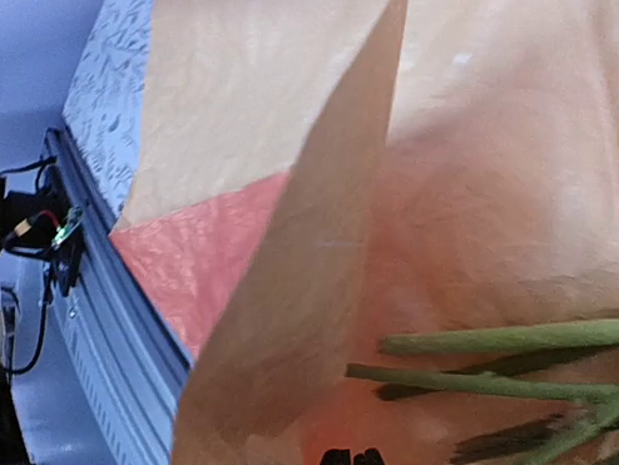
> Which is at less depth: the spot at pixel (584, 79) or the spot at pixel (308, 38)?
spot at pixel (584, 79)
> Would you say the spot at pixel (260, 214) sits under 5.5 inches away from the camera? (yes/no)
no
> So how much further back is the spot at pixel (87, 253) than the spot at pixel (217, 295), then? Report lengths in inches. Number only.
6.1
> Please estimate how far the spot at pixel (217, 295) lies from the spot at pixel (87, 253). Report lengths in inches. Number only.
8.9
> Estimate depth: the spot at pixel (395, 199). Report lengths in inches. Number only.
5.8
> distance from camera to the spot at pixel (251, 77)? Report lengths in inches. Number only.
8.4
